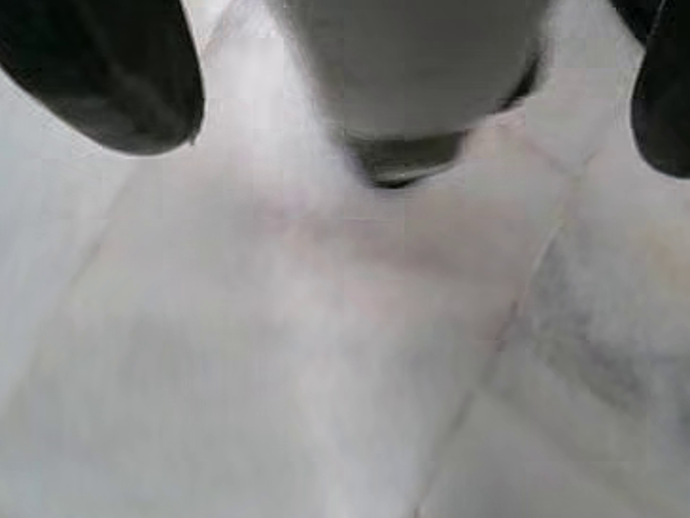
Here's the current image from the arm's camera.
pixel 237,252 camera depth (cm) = 59.3
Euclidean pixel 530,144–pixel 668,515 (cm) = 31.0
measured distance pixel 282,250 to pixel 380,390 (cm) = 13.2
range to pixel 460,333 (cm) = 58.7
